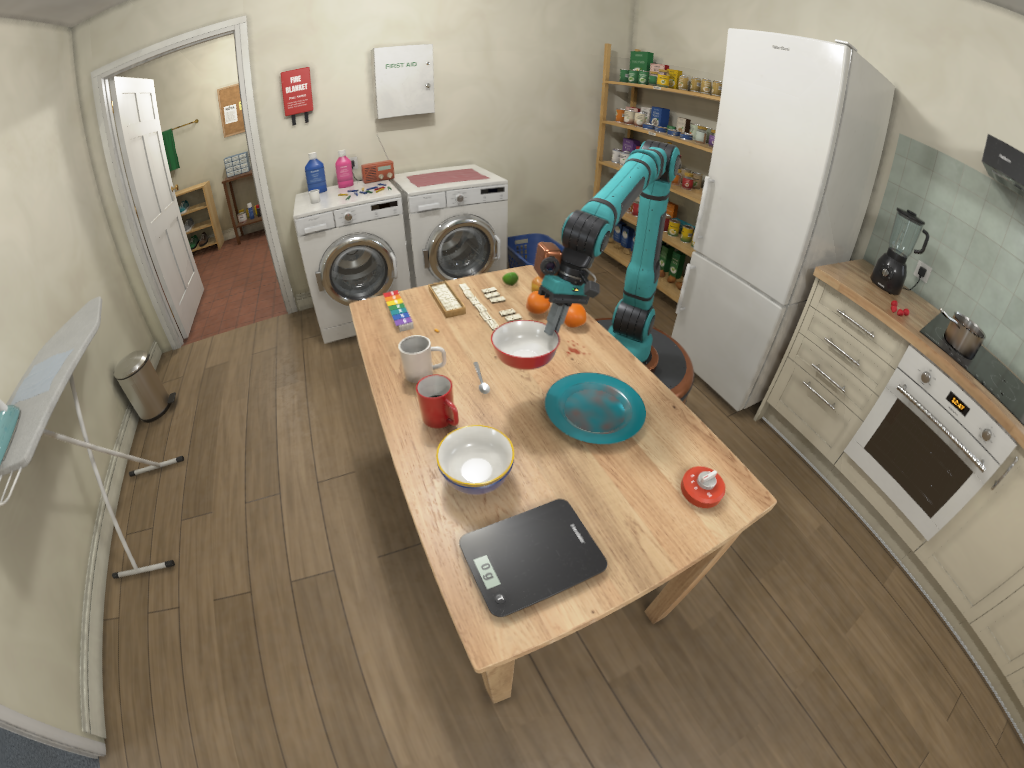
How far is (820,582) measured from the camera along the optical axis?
1.29 metres

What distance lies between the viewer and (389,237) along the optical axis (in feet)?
7.29

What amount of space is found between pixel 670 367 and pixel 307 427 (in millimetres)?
1702

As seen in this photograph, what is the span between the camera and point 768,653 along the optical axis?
43.54 inches

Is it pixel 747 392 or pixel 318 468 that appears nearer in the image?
pixel 318 468

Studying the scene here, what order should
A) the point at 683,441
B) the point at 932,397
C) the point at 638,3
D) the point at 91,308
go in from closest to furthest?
the point at 683,441
the point at 932,397
the point at 91,308
the point at 638,3

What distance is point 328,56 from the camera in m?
1.83

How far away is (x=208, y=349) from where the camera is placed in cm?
243.5

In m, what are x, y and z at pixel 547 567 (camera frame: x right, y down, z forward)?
(0.060, 0.310, 0.668)

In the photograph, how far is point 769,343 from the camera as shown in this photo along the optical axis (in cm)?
171.4

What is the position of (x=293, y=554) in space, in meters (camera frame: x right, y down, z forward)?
(-0.852, 0.665, 1.411)

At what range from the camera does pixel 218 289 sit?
10.285 ft

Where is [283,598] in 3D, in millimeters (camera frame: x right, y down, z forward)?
(-842, 790, 1266)

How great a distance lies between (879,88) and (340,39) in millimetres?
2835

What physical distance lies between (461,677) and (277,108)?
2982 millimetres

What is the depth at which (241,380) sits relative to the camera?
7.186ft

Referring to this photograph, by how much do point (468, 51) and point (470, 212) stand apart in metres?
1.18

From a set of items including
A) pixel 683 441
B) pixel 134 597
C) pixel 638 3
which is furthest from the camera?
pixel 638 3

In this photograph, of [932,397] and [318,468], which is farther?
[318,468]

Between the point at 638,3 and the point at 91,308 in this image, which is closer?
the point at 91,308

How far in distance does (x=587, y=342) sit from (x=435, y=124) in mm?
2129

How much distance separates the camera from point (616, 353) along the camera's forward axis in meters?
1.16

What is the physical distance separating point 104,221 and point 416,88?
7.199ft
